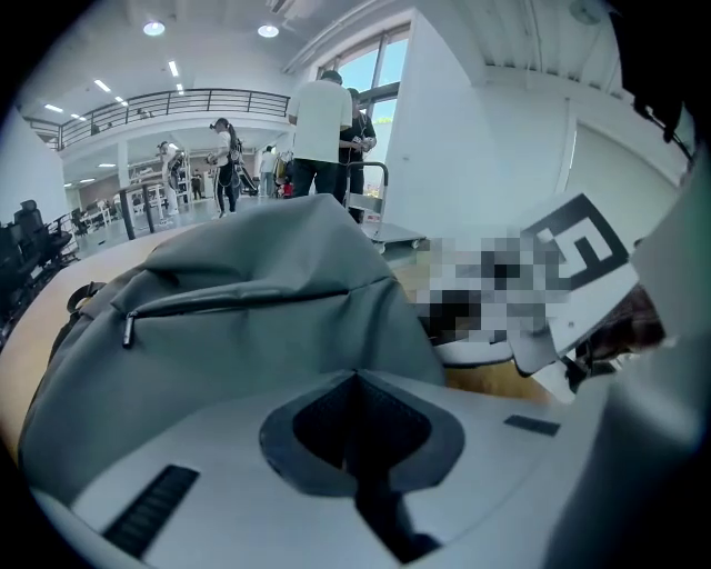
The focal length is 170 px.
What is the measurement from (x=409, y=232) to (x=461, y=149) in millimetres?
1350

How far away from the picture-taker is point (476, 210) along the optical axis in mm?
1689

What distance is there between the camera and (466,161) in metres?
1.60

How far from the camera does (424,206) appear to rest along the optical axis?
216.0 centimetres

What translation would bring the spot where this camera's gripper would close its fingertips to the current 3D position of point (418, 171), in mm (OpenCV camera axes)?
(933, -1755, 1984)

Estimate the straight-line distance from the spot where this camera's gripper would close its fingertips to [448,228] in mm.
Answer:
2397

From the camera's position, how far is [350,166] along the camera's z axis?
4.758 feet

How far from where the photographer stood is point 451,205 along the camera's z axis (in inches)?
74.61

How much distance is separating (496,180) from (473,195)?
32.8cm

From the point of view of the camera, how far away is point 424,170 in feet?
6.62

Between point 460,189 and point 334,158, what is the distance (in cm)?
163.6

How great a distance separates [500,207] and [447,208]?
0.68 m

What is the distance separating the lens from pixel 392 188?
8.091 feet

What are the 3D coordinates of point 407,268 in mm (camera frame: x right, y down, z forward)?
(535, -188, 1647)

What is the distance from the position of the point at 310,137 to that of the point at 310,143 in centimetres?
6.2

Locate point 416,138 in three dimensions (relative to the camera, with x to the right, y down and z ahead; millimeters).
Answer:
(922, -2227, 1930)

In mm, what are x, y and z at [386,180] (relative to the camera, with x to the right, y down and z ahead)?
(279, -940, 1318)

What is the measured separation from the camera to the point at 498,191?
4.726 feet

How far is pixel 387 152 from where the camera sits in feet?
7.67

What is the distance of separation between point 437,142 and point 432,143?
0.221 ft
